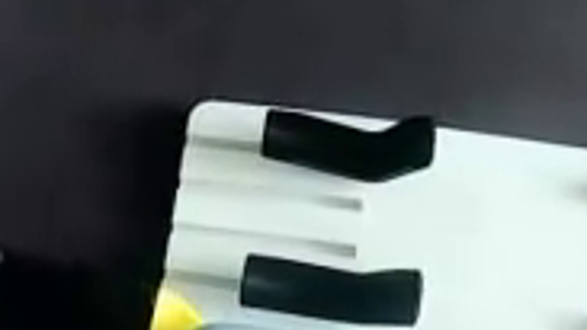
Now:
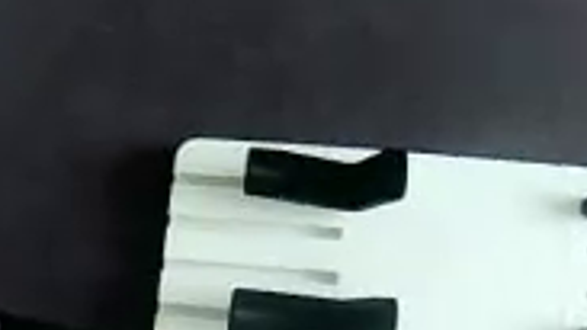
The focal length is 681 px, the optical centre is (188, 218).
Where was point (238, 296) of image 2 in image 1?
[252, 263]
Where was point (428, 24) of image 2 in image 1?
[453, 0]
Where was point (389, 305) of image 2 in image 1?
[413, 278]
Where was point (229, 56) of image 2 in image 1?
[248, 21]
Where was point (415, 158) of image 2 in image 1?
[440, 130]
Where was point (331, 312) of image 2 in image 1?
[350, 284]
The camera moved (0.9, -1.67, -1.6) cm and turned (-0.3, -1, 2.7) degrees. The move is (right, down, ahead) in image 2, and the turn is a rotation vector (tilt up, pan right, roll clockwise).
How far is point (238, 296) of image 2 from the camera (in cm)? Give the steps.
Same point in image 1: (252, 263)
Lens distortion: small
With the camera's turn undone = (252, 263) rotated by (0.3, 1, -2.7) degrees = (266, 256)
Shift in y = 256 - 296 = -40 px
Pixels from centre = 256 - 218 = 38 px
Depth = (focal length * move down - pixels from centre * move ahead) / shift = (681 * (-1.67) - 38 * (-1.6)) / (-40) = (-1137.27 - (-60.8)) / (-40) = -1076.47 / (-40) = 26.9 cm
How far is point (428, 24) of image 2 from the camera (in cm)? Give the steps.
Same point in image 1: (453, 0)
Lens distortion: too large to triangulate
Depth: about 31.2 cm
